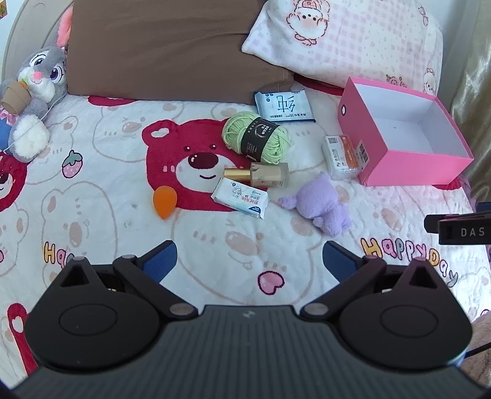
Width of the orange makeup sponge please. Answer in centimeters. Tell me briefly.
roughly 3.9 cm
Which is farther away in this picture, the blue-and-white tissue pack or the purple plush toy? Tell me briefly.
The blue-and-white tissue pack lies farther out.
Find the distance between the bear-print blanket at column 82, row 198 and the camera. Answer in centimeters. Tell me briefly.
It's roughly 36.0 cm from the lens.
